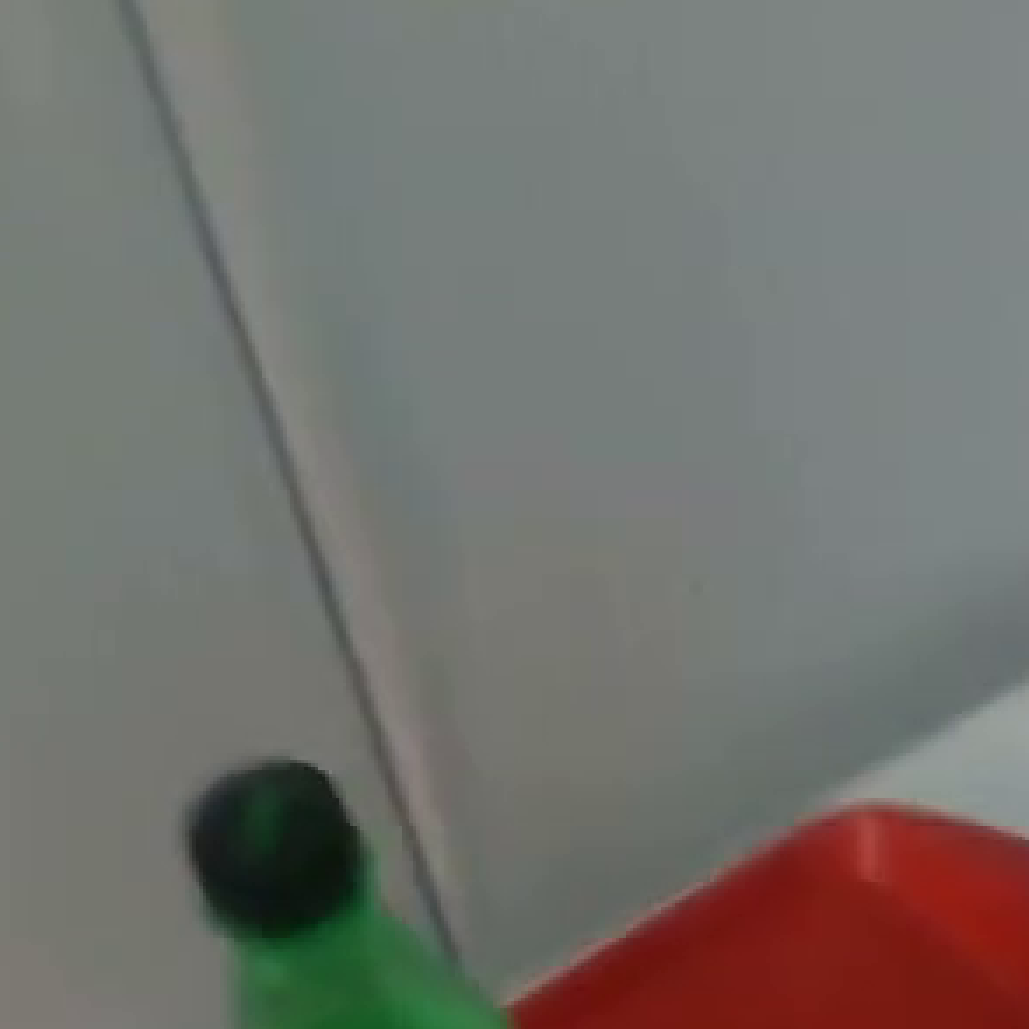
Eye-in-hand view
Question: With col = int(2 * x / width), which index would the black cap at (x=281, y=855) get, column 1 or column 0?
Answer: column 0

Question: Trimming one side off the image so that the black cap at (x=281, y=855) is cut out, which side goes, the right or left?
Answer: left

